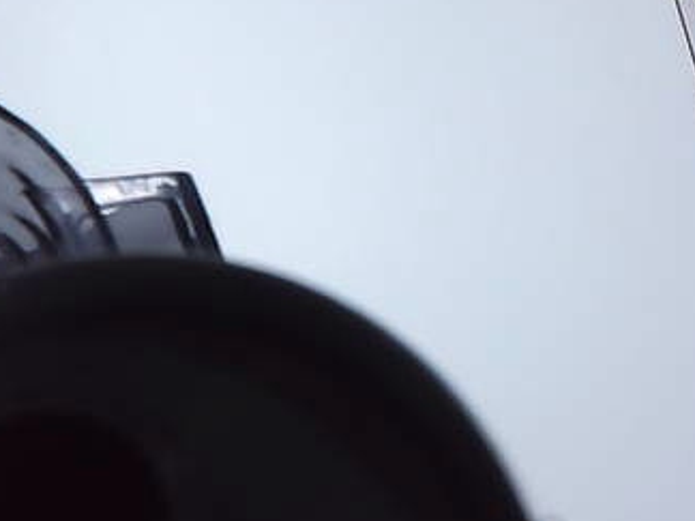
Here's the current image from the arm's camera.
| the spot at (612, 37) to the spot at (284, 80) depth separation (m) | 0.11 |
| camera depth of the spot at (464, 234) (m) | 0.32 |
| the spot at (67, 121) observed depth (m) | 0.24 |
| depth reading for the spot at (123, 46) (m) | 0.26 |
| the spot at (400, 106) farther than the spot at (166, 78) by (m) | 0.05 |
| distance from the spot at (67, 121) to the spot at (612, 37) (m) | 0.24 |
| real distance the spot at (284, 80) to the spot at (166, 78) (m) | 0.04 |
